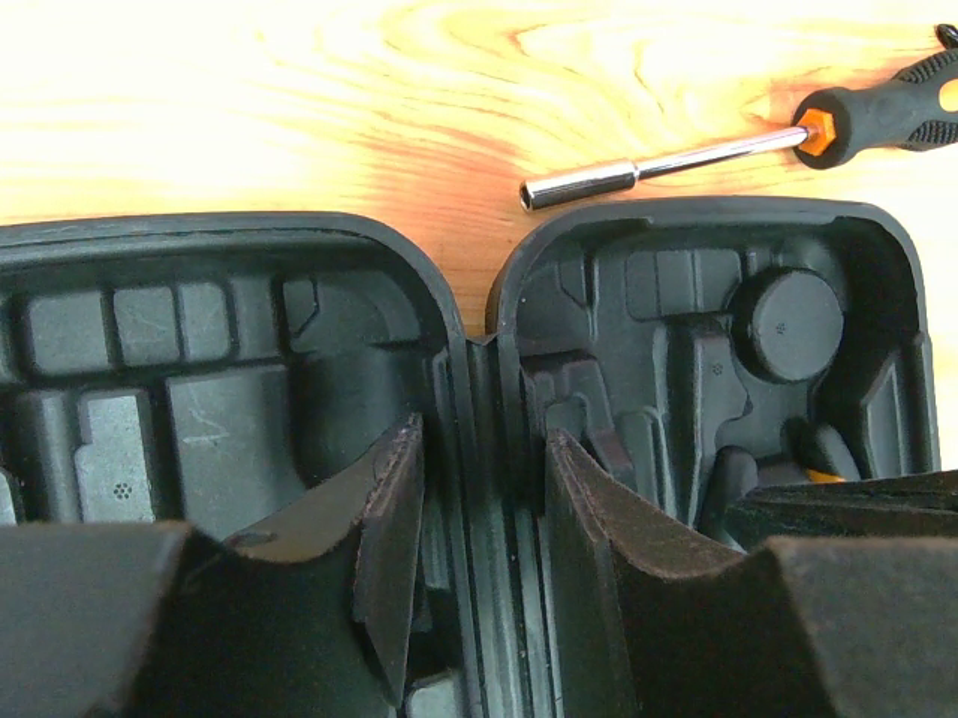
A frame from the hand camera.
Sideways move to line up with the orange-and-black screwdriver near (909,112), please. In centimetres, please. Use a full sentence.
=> The lateral move that lines the hand up with the orange-and-black screwdriver near (909,112) is 13.5 cm right.
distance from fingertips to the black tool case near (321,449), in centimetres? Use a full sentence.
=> The black tool case near (321,449) is located 4.1 cm from the end effector's fingertips.
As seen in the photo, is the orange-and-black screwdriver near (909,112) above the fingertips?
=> Yes.
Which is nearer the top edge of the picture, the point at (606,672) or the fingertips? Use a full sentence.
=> The fingertips are nearer the top of the picture than the point at (606,672).
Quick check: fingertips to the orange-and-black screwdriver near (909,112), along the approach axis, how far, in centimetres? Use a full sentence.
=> Depth-wise, along the approach, the orange-and-black screwdriver near (909,112) lies in front of the fingers by 10.4 cm.
